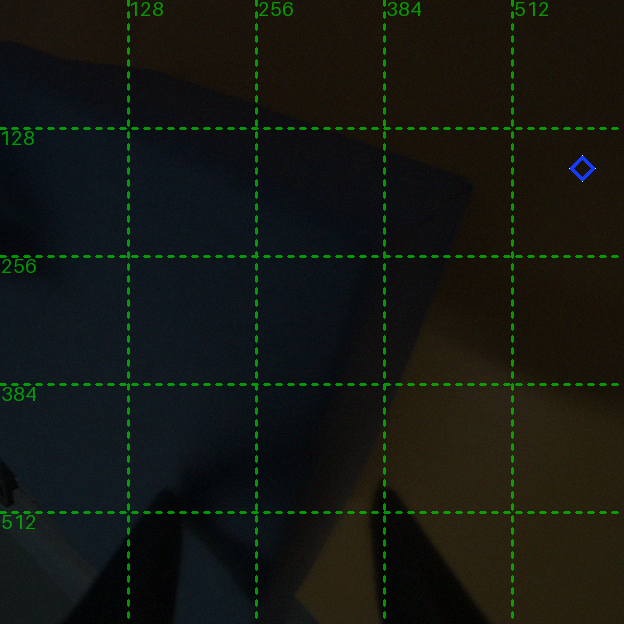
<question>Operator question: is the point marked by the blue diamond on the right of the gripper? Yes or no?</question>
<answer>Yes.</answer>
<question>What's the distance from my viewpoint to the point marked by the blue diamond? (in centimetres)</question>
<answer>10.1</answer>
